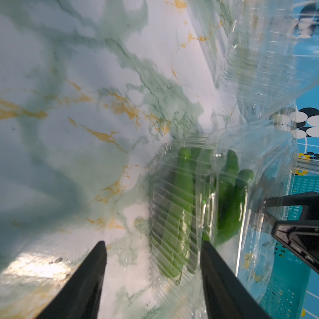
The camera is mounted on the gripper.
| the surface at (167, 18) distance from lens | 13 centimeters |
| the surface at (108, 244) distance from lens | 13 centimeters |
| the surface at (70, 196) distance from lens | 10 centimeters |
| the surface at (174, 45) distance from lens | 14 centimeters |
| the surface at (60, 101) distance from lens | 9 centimeters |
